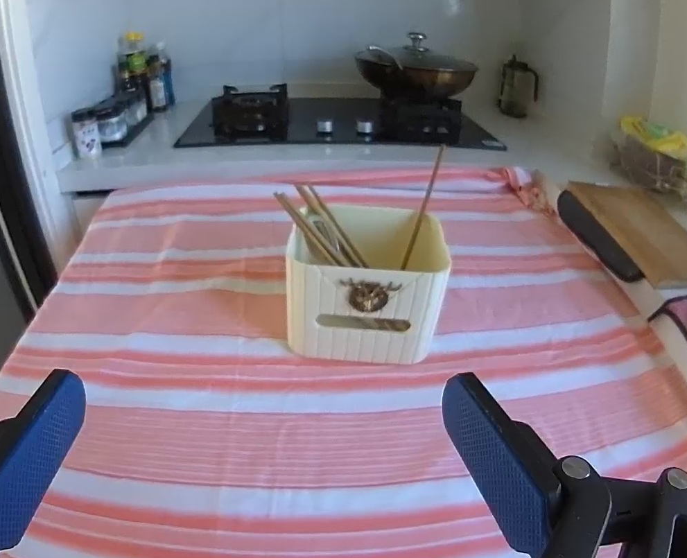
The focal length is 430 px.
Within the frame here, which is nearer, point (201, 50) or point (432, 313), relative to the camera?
point (432, 313)

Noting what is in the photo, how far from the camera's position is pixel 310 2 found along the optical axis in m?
1.076

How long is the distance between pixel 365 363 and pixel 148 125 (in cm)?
89.5

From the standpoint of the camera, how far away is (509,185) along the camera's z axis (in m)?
0.815

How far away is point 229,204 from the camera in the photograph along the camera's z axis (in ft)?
2.388

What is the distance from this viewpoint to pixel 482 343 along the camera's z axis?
0.493 metres

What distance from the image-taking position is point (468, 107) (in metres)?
1.232

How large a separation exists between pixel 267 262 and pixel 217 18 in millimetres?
923

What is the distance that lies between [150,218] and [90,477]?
49.1 centimetres

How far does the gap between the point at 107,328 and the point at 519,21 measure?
1413mm

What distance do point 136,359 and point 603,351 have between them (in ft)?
1.873

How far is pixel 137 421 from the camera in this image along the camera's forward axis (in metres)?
0.369

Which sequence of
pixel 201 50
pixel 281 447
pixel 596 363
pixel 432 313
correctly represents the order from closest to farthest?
pixel 281 447 → pixel 432 313 → pixel 596 363 → pixel 201 50

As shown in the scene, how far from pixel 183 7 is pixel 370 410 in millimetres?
1226

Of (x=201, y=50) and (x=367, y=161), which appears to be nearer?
(x=367, y=161)

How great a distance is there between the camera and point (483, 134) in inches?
38.14

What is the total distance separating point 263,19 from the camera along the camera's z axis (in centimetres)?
109.0

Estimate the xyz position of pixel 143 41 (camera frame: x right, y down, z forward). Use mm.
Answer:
(-587, -733, 1064)

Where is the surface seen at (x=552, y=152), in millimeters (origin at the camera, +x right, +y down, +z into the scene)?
(526, -292, 931)

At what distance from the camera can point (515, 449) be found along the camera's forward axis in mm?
82

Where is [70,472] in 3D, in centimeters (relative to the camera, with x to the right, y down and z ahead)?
(-24.0, 18.6, 30.6)

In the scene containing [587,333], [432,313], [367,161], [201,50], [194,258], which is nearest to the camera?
[432,313]

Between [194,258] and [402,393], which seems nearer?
[402,393]
